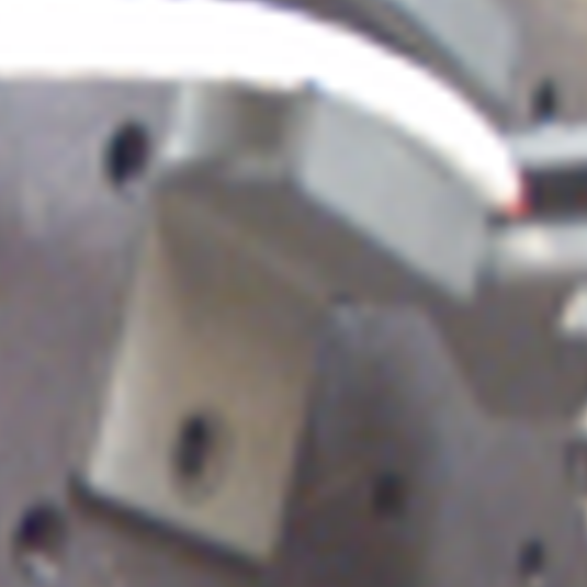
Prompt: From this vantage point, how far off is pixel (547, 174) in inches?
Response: It's roughly 5 inches from the lens.

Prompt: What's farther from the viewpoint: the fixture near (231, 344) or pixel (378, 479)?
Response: Pixel (378, 479) is the farther one.

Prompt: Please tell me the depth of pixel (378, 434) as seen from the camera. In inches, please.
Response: 7 inches or so.

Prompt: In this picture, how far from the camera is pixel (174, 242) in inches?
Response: 6 inches, roughly.

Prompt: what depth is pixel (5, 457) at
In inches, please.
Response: Depth: 5 inches.

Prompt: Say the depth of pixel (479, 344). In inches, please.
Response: Around 5 inches.

